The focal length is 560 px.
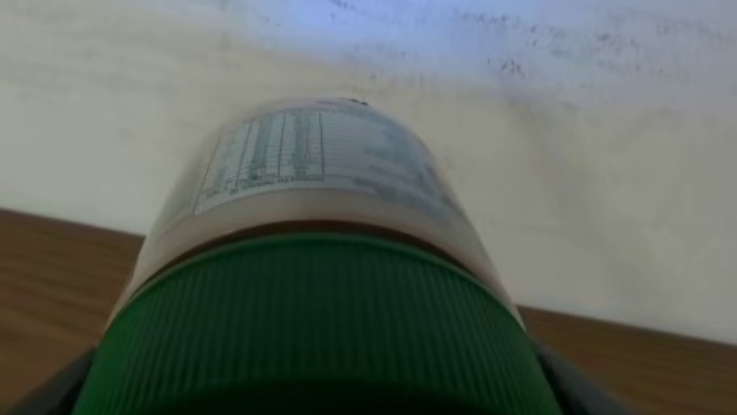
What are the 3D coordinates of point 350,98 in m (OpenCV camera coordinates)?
(-0.007, -0.042, 0.214)

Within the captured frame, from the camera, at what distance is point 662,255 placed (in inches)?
10.69

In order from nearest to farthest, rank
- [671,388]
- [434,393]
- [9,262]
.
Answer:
[434,393], [9,262], [671,388]

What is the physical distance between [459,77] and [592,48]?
45 mm

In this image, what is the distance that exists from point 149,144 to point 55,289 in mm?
80

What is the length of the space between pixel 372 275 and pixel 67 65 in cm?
19.6

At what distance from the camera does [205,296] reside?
0.06 m

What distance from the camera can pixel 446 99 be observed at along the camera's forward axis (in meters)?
0.21

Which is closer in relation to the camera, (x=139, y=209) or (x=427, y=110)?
(x=427, y=110)

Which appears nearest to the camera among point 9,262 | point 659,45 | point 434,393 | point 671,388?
point 434,393

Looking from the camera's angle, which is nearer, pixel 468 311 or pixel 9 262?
pixel 468 311

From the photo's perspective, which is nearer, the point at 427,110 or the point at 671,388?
the point at 427,110

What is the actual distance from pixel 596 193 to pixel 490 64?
0.08m

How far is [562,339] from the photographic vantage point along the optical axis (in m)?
0.29

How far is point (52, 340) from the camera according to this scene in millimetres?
221

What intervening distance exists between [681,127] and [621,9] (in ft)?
0.19

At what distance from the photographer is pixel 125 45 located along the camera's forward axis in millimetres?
198

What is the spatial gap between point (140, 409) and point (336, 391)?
0.02 meters

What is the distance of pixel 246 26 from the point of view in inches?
7.60

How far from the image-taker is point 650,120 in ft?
0.72

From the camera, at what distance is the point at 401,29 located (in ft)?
0.64

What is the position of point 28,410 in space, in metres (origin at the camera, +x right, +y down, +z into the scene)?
(-0.042, 0.025, 0.064)

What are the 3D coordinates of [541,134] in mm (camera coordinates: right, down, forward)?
(67, -29, 224)
